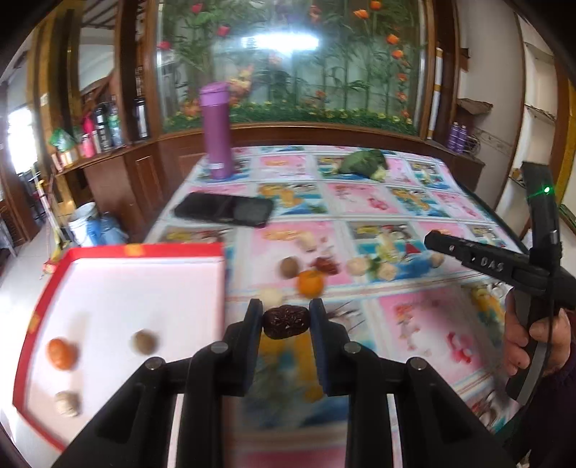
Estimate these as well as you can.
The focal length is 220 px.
- Compare the depth of the purple flask at column 216, row 131 and the brown round fruit at column 145, row 341. Which is farther?
- The purple flask.
- What distance is the table at column 414, row 324 from the camera at? Use cm.
- ~20.3 centimeters.
- Which is at a greater distance from the camera, the dark wrinkled date at column 285, row 321 or the brown ball at column 289, row 267?
- The brown ball.
- Next: depth of the black phone at column 225, row 209 minus depth of the red date at column 327, row 265. Use cm.
- ~8.9 centimeters.
- What's the z-distance of the red box at column 119, row 252 from the camera? Use cm.
- ~23.6 centimeters.
